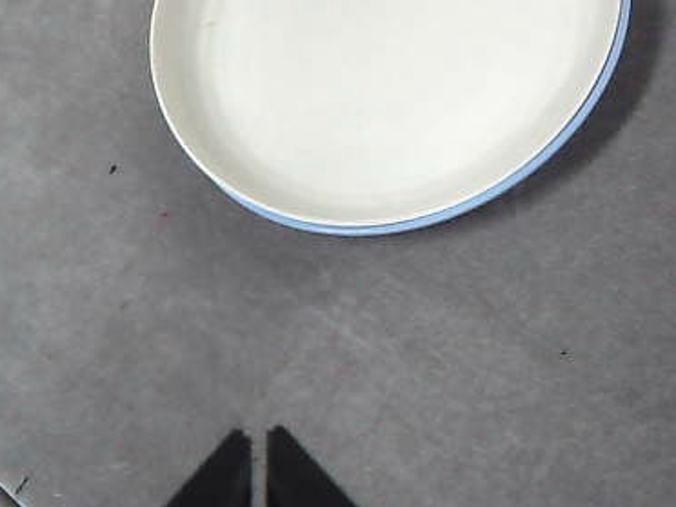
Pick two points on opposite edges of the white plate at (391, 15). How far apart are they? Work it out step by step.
Real size ≈ 20.7 cm
Opposite edges: (151, 29), (624, 29)
Apparent size = 624 − 151 = 473 px
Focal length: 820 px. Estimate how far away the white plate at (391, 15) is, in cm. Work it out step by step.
Depth = focal length × real size / apparent size = 820 × 20.7 / 473 = 35.9 cm
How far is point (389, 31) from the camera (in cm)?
37.6
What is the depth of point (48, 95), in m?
0.450
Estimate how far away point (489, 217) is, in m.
0.335
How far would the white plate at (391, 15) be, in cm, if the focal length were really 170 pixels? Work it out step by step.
Depth = focal length × real size / apparent size = 170 × 20.7 / 473 = 7.4 cm
